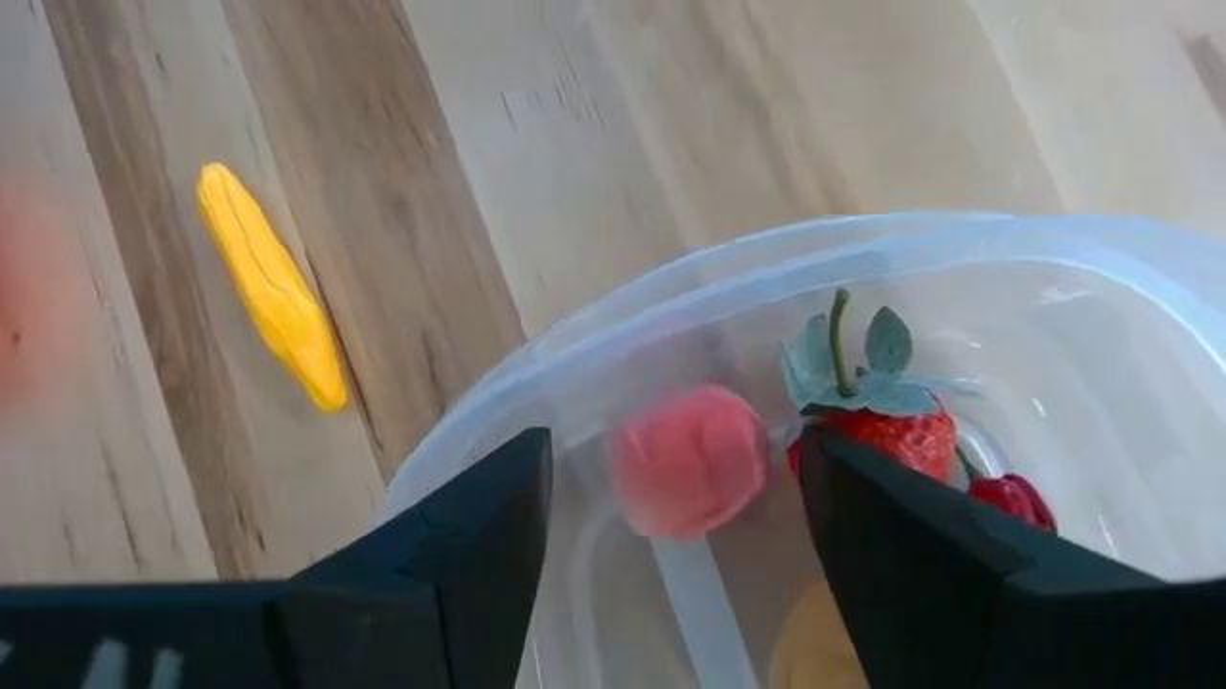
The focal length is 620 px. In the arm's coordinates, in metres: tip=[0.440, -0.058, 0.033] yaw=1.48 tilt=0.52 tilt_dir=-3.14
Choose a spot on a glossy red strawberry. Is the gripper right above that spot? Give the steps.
Glossy red strawberry: pixel (872, 416)
Where the gripper would land: (678, 452)
Gap right in the image ≈ 0.036 m
Gap up in the image ≈ 0.006 m
Image right, in the arm's axes = (cos(yaw), sin(yaw)) = (cos(1.48), sin(1.48)) = (0.091, 0.996)
Image up, in the arm's axes = (-sin(yaw), cos(yaw)) = (-0.996, 0.091)
Move = gap right × image right + gap up × image up = 0.036 × (0.091, 0.996) + 0.006 × (-0.996, 0.091) = (-0.003, 0.036) m
Target = tip + move = (0.440, -0.058) + (-0.003, 0.036) = (0.437, -0.022) m
Distance to move = √((-0.003)² + 0.036²) = 0.036 m
Lined up (within 0.02 m)? 0.036 ≥ 0.02, so no
